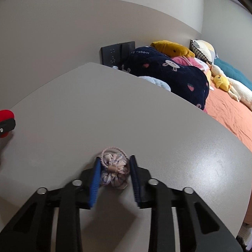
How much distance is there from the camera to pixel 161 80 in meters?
0.297

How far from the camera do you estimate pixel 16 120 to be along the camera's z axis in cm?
16.1

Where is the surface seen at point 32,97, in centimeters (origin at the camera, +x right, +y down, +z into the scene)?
(-21.3, -7.0, 20.6)

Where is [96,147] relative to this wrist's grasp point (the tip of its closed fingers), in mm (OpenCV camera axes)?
(-25, -16, 10)

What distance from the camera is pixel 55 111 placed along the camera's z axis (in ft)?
0.577

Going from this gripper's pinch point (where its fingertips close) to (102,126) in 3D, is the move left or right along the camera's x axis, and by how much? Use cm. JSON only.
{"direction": "left", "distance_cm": 2.2}

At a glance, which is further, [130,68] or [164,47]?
[164,47]

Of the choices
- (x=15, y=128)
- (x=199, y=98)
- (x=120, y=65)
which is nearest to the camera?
(x=15, y=128)

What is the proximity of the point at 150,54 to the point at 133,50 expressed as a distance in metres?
0.064

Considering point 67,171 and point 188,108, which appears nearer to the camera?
point 67,171

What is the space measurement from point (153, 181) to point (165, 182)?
0.046 metres

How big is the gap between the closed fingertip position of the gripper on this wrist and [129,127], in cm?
5.2

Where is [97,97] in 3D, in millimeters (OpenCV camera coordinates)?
(-49, -49, 197)

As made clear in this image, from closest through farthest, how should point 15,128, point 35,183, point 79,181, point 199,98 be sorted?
point 79,181, point 35,183, point 15,128, point 199,98

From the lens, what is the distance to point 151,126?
0.529 feet

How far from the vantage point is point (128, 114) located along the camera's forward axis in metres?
0.173

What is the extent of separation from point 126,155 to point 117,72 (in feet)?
0.682

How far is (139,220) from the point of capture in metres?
0.087

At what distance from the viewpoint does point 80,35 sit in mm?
231

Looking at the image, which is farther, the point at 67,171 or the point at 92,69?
the point at 92,69

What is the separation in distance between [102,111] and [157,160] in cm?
10.4

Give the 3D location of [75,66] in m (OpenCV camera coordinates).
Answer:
(-0.137, -0.169, 0.283)

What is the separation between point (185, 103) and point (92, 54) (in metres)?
0.288

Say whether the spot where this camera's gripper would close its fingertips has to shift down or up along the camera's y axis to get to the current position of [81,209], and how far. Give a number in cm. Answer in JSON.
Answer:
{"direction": "down", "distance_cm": 4.2}

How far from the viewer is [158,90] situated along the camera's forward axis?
0.216m

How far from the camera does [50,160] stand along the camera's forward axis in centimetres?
12.1

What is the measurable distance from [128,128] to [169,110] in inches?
2.97
